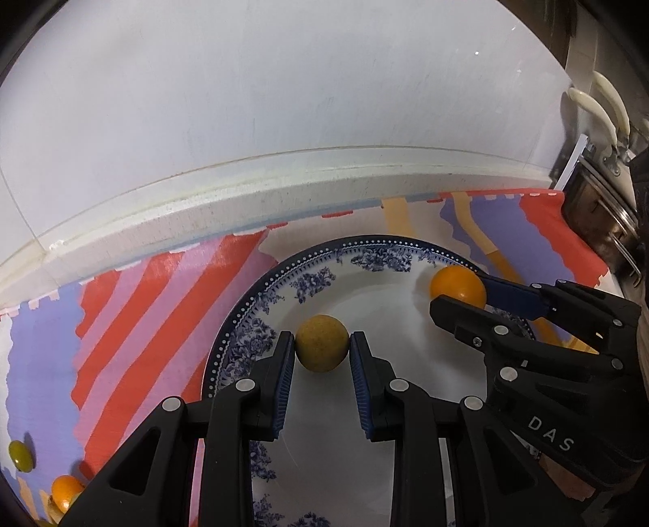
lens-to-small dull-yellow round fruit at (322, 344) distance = 11 centimetres
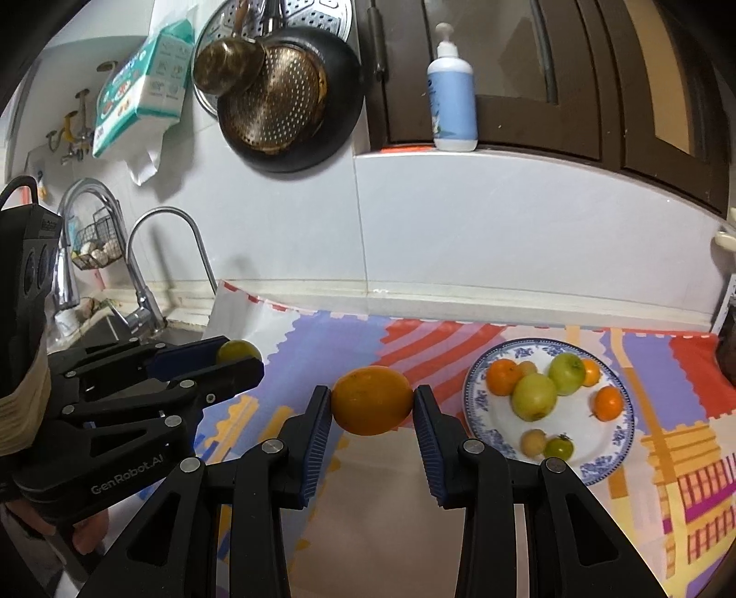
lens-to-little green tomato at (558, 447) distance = 20 centimetres
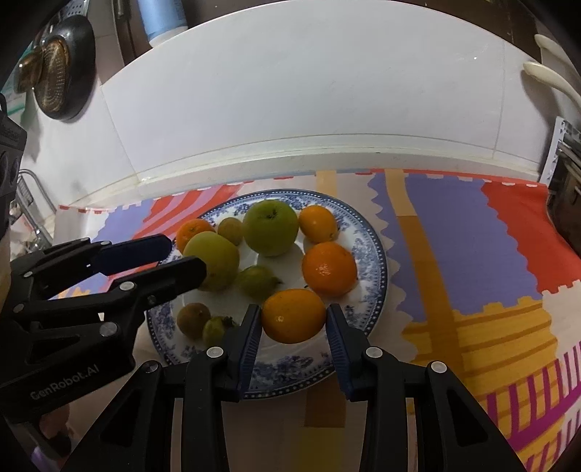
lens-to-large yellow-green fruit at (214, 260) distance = 16 centimetres
